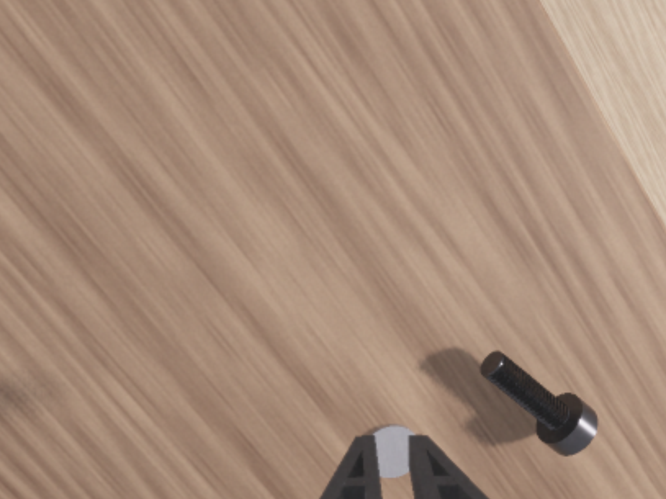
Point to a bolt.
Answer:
(557, 416)

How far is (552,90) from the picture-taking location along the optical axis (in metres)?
0.193

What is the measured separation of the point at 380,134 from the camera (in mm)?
190

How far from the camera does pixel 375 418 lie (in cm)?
21.2

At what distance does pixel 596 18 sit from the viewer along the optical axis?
0.969 metres

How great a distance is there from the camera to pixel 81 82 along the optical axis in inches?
7.01

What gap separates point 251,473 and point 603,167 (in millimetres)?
151

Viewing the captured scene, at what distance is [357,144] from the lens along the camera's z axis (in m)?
0.190

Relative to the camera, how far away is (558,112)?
194 millimetres

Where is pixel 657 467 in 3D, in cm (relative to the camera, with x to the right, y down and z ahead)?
(11.7, 7.9, 22.9)

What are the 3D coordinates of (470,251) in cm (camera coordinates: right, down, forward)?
(4.4, 0.1, 20.2)

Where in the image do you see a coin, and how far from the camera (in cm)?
(391, 449), 21.3 cm

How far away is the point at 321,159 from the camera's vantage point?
0.624 feet

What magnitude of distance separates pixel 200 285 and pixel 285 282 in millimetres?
26

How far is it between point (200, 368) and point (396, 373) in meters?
0.063
